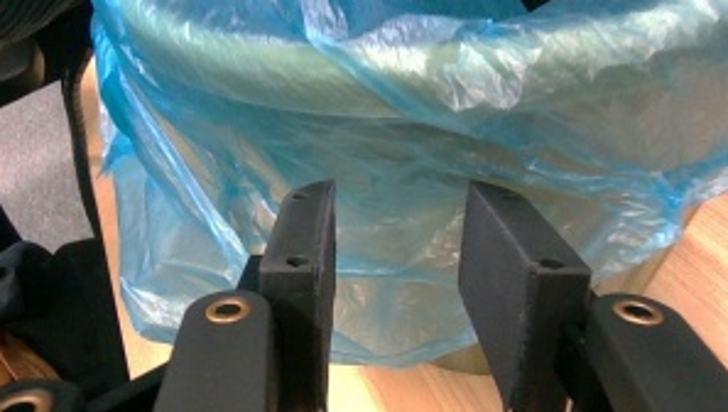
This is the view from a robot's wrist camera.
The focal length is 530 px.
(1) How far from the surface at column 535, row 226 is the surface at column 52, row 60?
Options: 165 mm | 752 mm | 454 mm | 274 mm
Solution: 454 mm
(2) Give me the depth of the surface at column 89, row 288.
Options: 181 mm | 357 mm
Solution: 357 mm
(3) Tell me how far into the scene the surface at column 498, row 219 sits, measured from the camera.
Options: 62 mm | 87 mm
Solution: 87 mm
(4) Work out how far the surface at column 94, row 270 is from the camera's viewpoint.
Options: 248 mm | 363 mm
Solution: 363 mm
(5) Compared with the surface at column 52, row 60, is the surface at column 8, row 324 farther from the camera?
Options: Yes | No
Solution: No
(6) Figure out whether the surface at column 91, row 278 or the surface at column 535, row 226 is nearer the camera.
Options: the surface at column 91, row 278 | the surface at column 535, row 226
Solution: the surface at column 535, row 226
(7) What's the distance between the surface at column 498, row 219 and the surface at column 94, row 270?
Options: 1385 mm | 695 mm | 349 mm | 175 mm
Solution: 349 mm
